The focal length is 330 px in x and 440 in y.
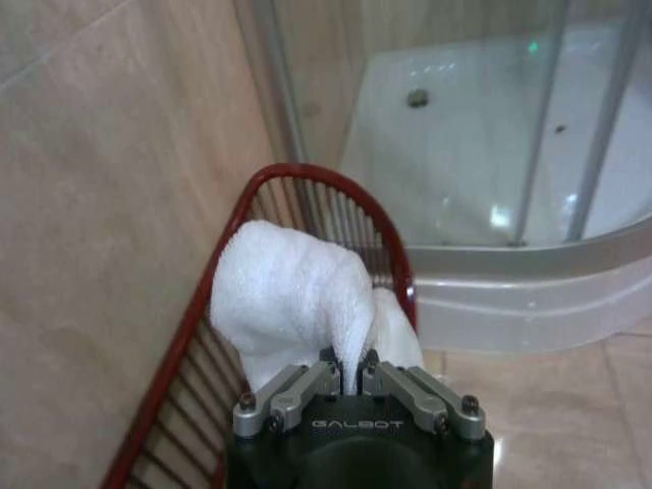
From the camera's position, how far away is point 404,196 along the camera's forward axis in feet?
1.798

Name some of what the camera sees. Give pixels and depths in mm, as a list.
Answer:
- white towel [289,300]: 192 mm

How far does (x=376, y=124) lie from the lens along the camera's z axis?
0.492 m

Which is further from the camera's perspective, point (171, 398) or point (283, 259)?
point (171, 398)

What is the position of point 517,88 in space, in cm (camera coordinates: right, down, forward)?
(24.0, -15.3, 42.1)

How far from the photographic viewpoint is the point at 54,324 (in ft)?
0.712

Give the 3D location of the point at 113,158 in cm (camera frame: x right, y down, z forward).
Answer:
(-16.6, -5.1, 25.4)

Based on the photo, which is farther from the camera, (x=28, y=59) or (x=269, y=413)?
(x=28, y=59)

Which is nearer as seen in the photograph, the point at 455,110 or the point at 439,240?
the point at 455,110

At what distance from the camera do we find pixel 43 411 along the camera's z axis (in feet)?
0.694

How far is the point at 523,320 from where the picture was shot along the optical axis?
0.579 metres

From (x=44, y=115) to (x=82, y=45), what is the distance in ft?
0.159

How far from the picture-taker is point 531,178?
0.483 m

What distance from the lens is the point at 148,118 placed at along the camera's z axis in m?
0.283

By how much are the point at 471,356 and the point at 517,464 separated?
0.157 meters

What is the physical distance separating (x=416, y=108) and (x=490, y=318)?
0.319 meters

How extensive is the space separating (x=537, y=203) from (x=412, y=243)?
199 mm

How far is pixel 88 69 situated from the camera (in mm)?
235
